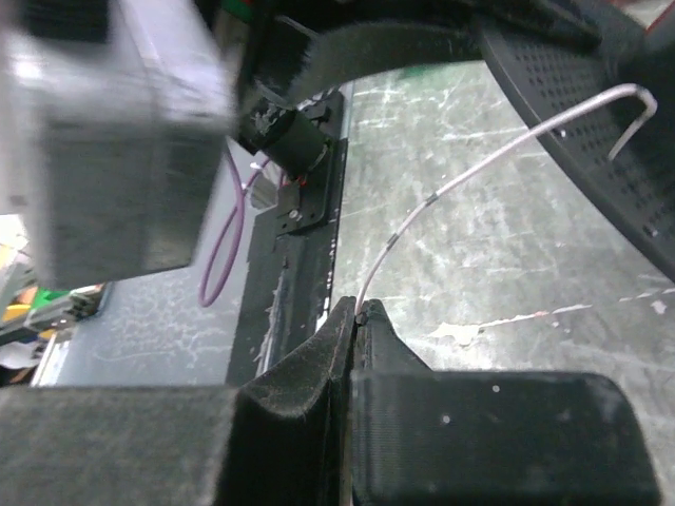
[request] Measure how far the spot at pixel column 160, row 44 and the spot at pixel column 592, row 137 are from each other. I need it in inches.
[reply] 3.9 in.
[request] How far does the camera sit from the spot at pixel column 160, row 44? I need it in inches.
[reply] 2.3 in.
[request] From the camera, how far is the spot at pixel column 653, row 366? I need it in inches.
[reply] 9.6 in.
[request] In the actual world, the spot at pixel column 444, row 101 is how far from the spot at pixel column 653, row 366? I need it in inches.
[reply] 12.4 in.
